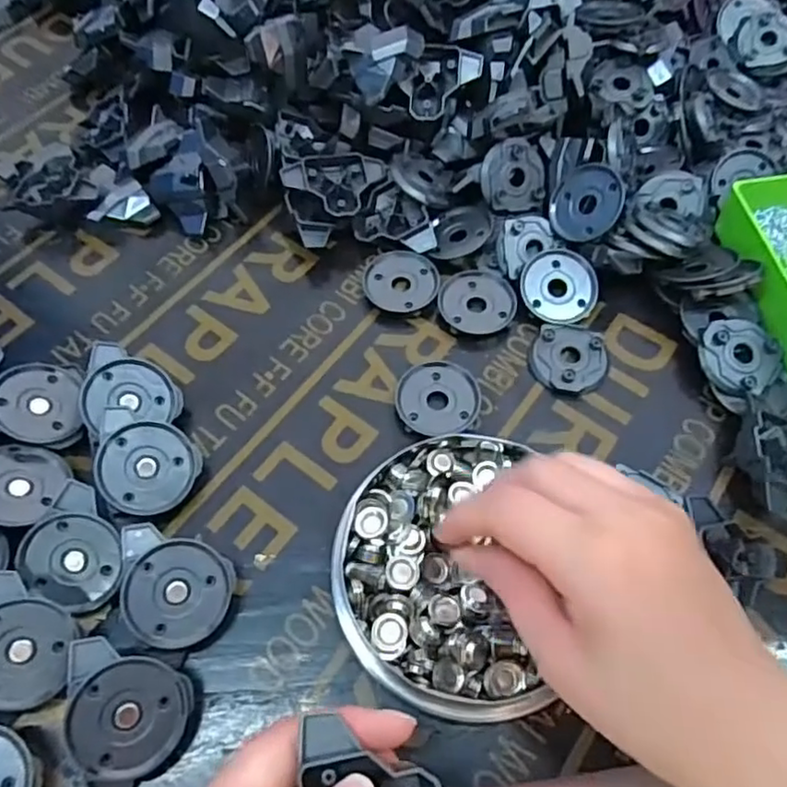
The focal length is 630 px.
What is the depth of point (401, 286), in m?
0.35
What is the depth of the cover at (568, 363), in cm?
33.6
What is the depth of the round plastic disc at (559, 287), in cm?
35.1
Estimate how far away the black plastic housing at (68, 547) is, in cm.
27.4
